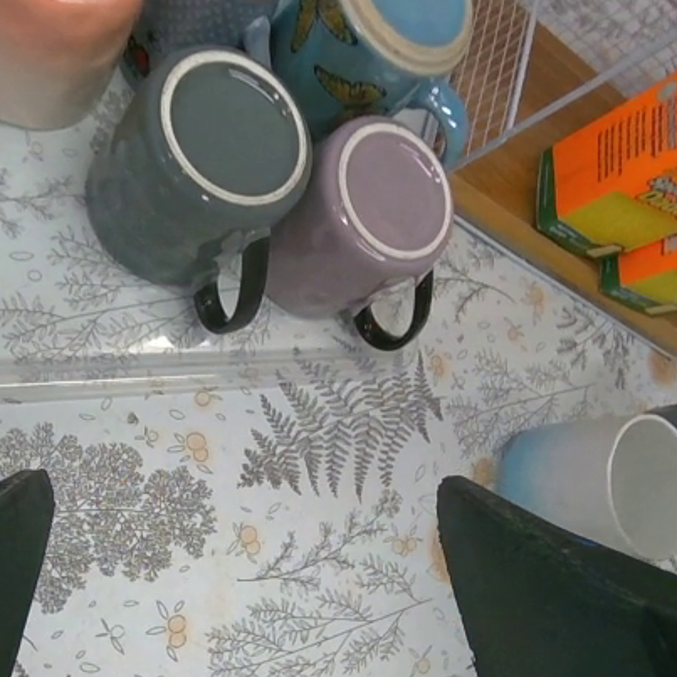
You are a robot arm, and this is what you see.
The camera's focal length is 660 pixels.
To back off from the pink mug at (x=32, y=62), should the gripper head right or left in the camera's view?
right
If you slide a sheet of paper up over the printed photo from its bottom edge, which of the purple mug at (x=368, y=227) or the blue butterfly mug at (x=350, y=57) gets hidden first?
the purple mug
If the photo were rotated 180 degrees, would the pink mug at (x=32, y=62) be to the left or right of the blue butterfly mug at (x=350, y=57)?
right
If the purple mug at (x=368, y=227) were mistakenly moved to exactly where the dark grey-green mug at (x=204, y=163) is, would it shift to the right or left?
left
Is the gripper's left side, from the camera's view, the side facing the purple mug at (x=368, y=227)?
no
After a left-right flip of the image, is the dark grey-green mug at (x=204, y=163) to the right or left of the blue butterfly mug at (x=350, y=57)?
right
